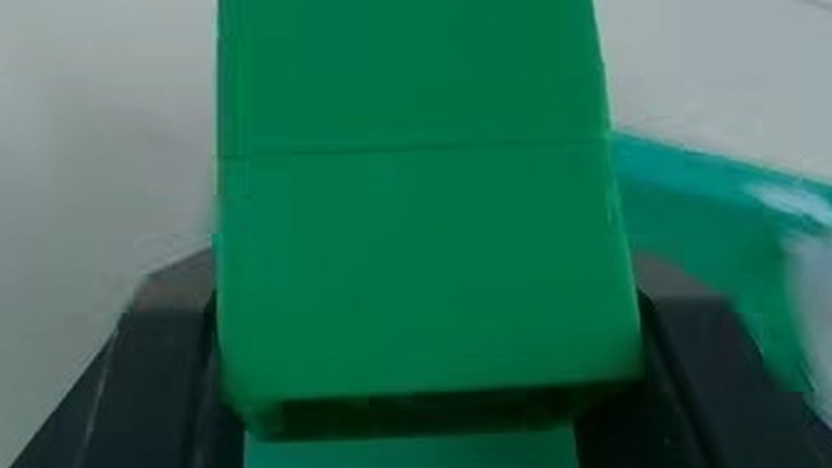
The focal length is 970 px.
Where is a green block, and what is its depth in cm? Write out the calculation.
Location: (464, 40)
Opposite edges: (220, 46), (594, 30)
Apparent size = sqrt((594 - 220)^2 + (46 - 30)^2) = 374 px
Actual size ≈ 3.2 cm
Depth = focal length * actual size / apparent size = 970 * 3.2 / 374 = 8.3 cm
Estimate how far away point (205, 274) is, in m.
0.085
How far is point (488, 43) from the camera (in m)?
0.082
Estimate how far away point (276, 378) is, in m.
0.072
